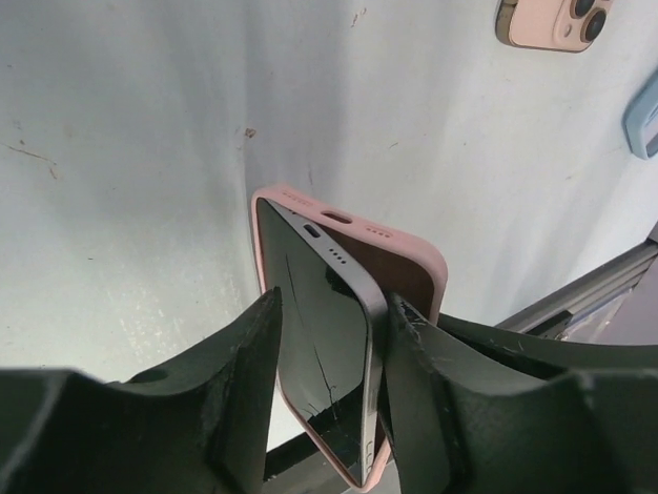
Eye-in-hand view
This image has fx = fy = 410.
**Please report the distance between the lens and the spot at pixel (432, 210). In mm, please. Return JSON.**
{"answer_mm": 245}

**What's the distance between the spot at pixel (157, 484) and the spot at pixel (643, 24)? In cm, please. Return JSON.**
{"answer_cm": 34.0}

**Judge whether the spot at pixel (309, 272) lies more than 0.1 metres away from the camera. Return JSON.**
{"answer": true}

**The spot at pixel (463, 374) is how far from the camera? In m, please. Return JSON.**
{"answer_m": 0.074}

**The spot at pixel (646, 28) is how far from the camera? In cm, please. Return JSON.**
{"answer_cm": 25.6}

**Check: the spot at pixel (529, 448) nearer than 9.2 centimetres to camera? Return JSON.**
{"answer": true}

